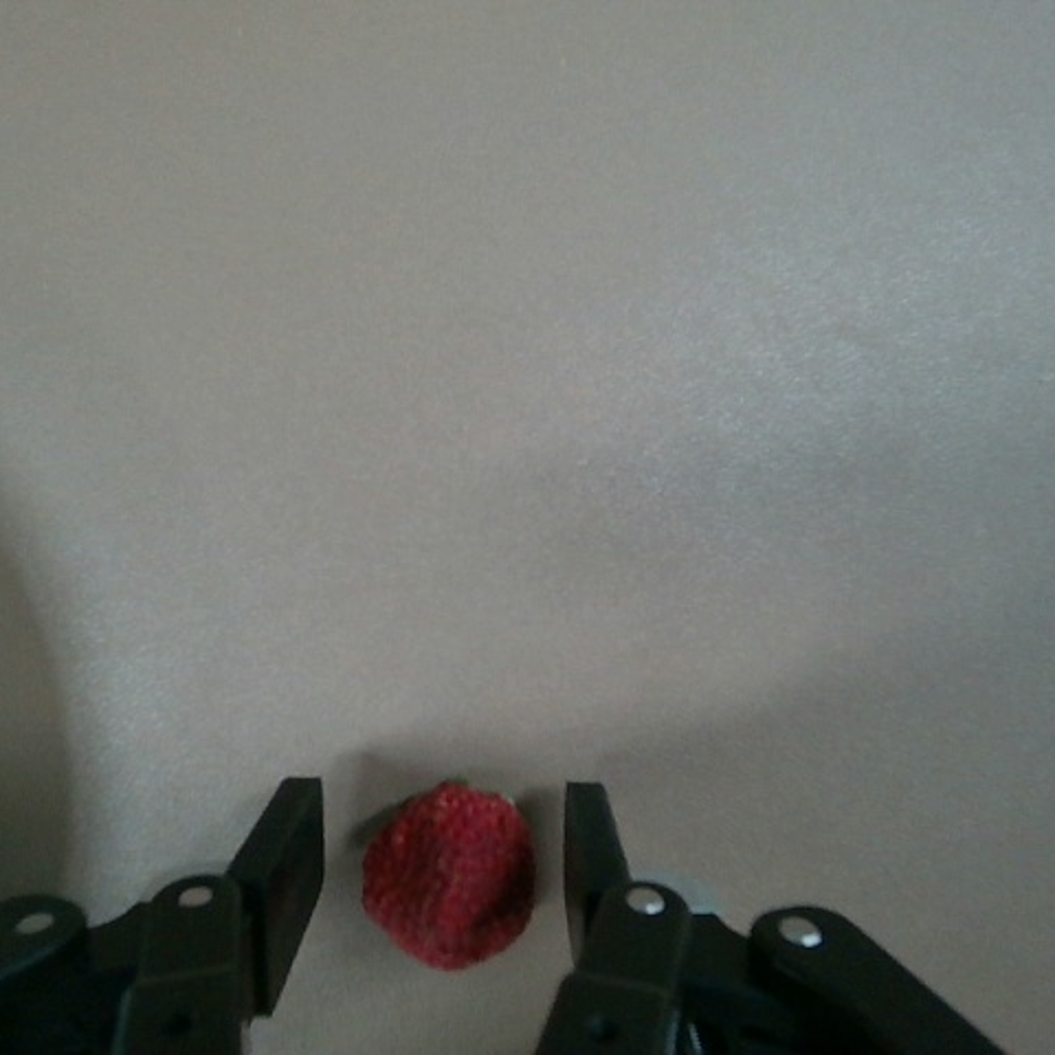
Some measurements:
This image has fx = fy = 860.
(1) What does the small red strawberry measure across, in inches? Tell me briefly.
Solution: About 1.3 in, judging by the image.
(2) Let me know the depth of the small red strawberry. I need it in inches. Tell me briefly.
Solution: I'd estimate 5.9 in.
